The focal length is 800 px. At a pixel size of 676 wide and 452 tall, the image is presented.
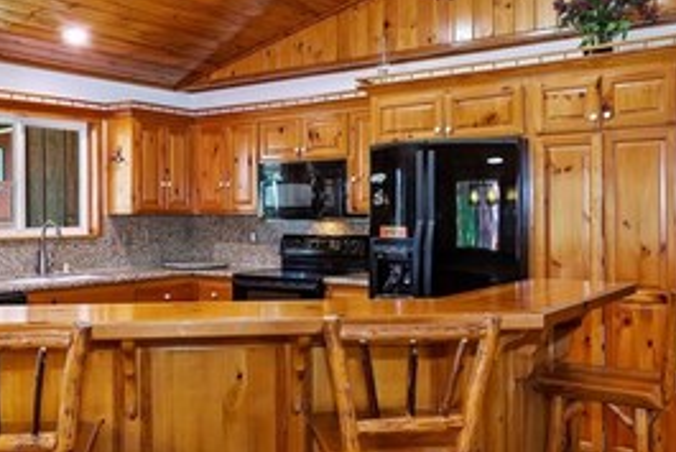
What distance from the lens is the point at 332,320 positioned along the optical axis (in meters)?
1.97

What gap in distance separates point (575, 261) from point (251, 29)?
2815 millimetres

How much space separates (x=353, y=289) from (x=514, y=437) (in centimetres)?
246

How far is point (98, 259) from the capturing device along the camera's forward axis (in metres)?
5.81

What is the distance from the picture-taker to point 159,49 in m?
5.67

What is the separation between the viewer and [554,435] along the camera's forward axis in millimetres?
3129

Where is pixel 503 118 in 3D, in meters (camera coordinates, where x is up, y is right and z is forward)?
(0.60, 0.91, 4.56)

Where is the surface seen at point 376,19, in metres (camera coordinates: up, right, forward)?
(1.43, 0.25, 5.57)

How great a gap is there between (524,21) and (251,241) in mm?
2672

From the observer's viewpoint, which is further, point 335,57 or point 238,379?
point 335,57

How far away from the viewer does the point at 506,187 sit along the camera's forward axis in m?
4.51

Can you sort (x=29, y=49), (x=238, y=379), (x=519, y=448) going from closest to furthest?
(x=238, y=379), (x=519, y=448), (x=29, y=49)

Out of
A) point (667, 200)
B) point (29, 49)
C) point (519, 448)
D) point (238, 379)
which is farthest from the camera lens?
point (29, 49)

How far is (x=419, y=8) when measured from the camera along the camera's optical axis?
5395mm

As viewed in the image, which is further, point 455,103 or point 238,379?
point 455,103

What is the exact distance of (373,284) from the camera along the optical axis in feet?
15.9

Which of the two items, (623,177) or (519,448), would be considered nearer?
(519,448)

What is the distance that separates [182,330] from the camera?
84.5 inches

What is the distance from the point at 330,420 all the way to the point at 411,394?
252mm

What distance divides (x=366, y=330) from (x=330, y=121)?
12.4 feet

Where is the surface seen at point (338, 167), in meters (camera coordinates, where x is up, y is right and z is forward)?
(0.42, -0.02, 5.69)

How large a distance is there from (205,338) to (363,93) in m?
3.44

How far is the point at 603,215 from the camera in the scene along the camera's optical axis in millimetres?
4307
